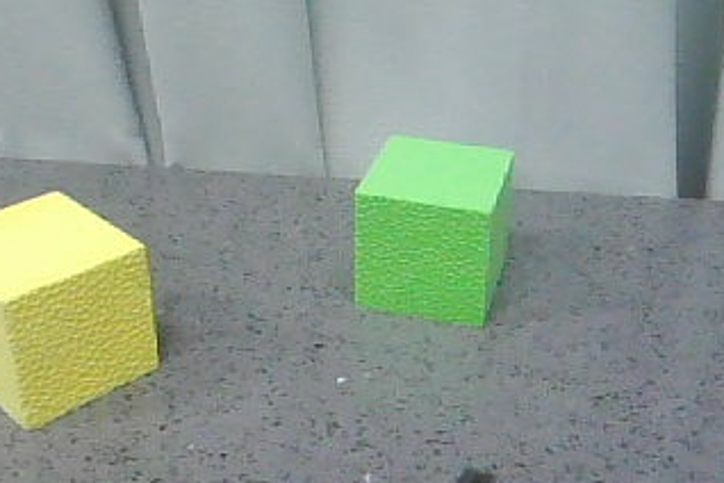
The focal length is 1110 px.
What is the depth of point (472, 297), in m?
0.50
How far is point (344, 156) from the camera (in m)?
0.62
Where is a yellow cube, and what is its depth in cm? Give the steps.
Location: (39, 285)
Edges: (13, 205), (82, 403)
Apparent span = √((82 - 13)² + (403 - 205)²) = 210 px
Real span ≈ 8.5 cm
Depth = focal length · real span / apparent span = 1110 · 8.5 / 210 = 44.9 cm
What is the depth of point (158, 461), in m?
0.42
